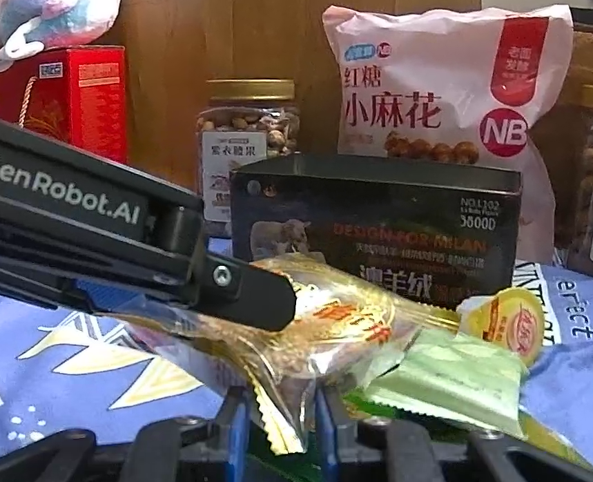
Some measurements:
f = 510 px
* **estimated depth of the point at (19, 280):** 155 millimeters
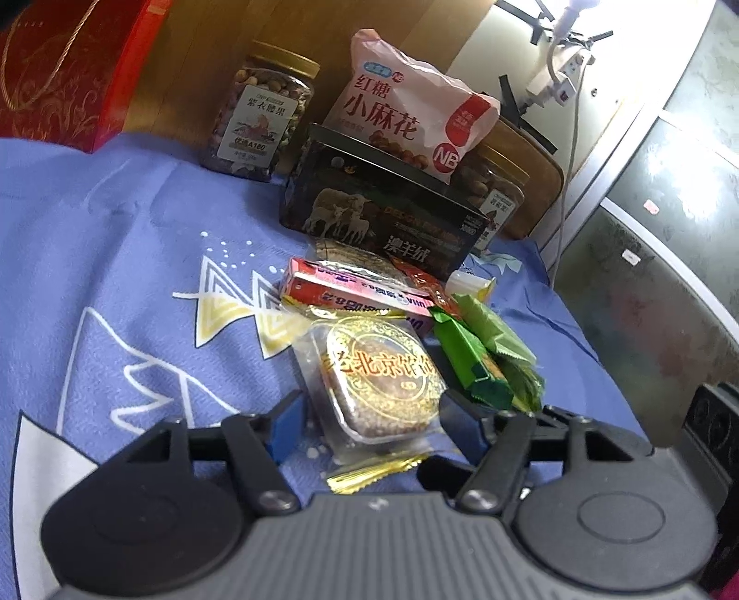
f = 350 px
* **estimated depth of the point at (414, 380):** 167 millimeters
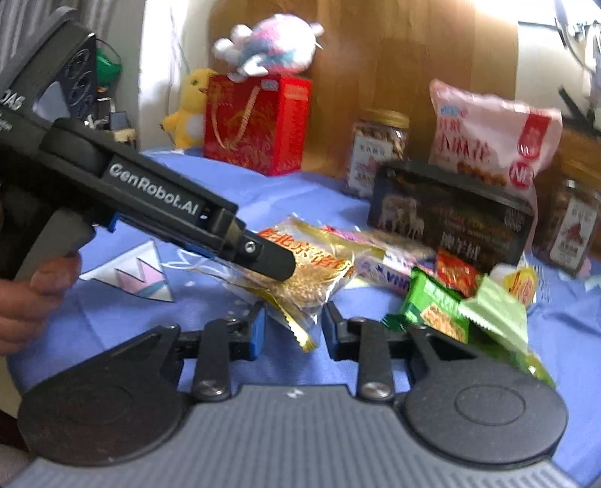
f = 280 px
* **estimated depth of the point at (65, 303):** 170 millimeters
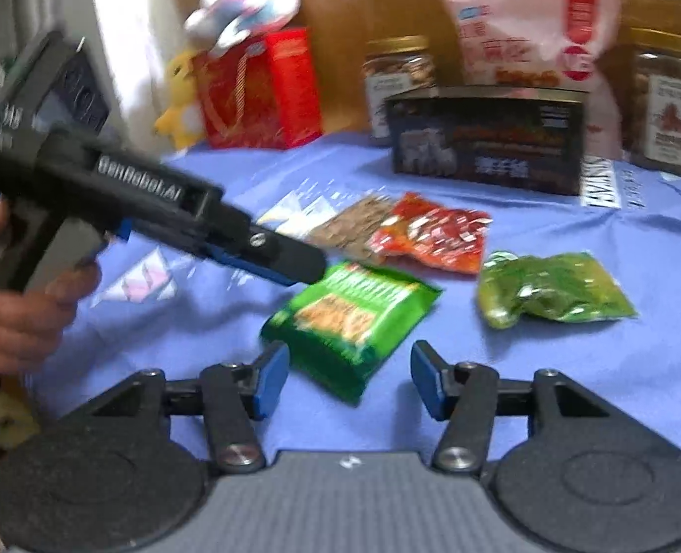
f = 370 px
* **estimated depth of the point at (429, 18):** 433 millimeters
